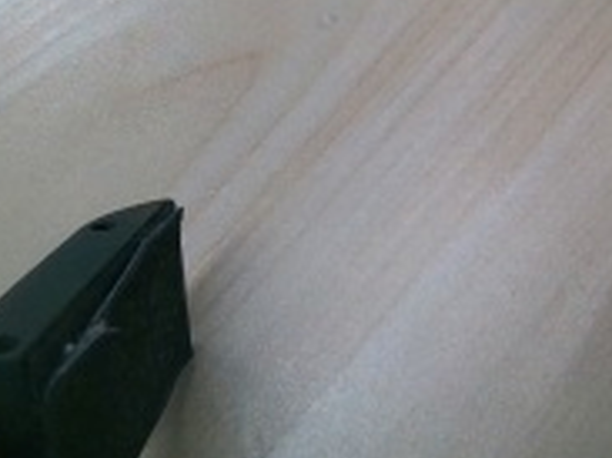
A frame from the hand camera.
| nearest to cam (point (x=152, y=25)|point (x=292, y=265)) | point (x=292, y=265) |
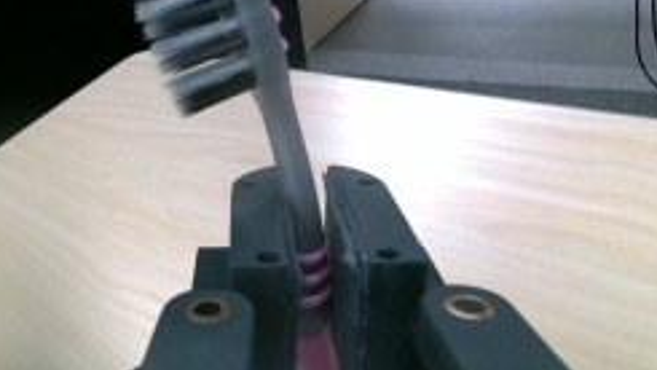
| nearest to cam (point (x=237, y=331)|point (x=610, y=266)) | point (x=237, y=331) |
